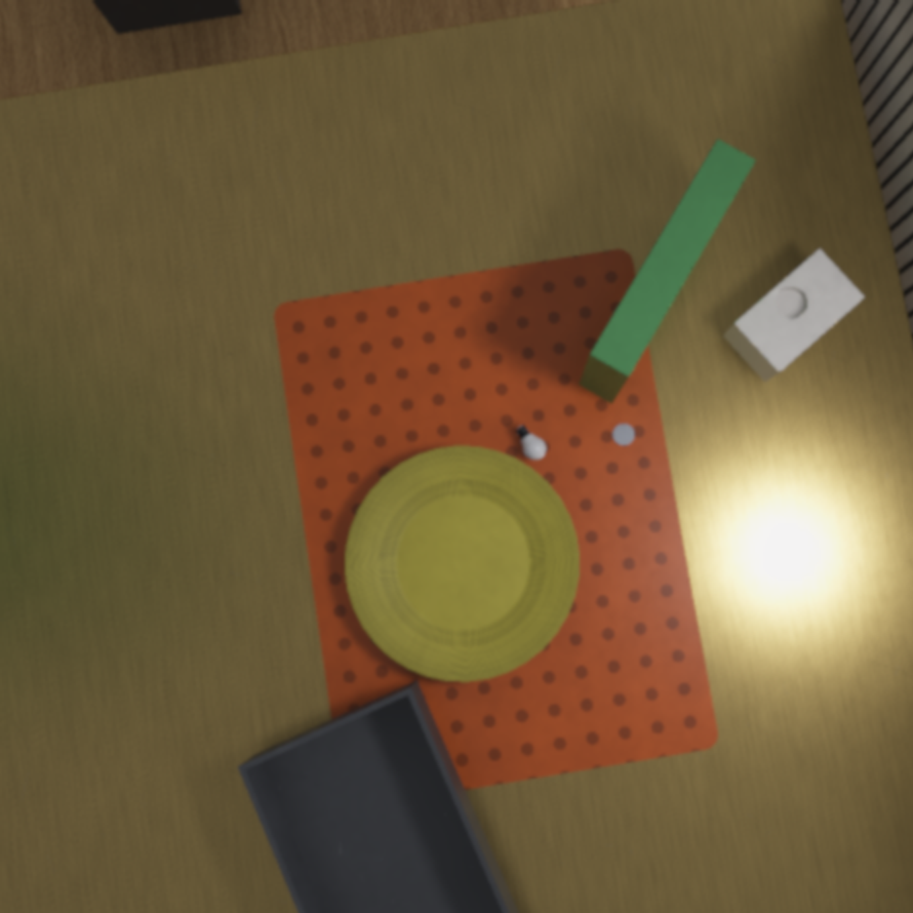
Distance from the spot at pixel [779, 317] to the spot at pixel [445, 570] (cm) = 40.6
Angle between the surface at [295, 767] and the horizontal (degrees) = 0
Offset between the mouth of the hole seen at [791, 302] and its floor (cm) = 1.0
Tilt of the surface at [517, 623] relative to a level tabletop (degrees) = 20
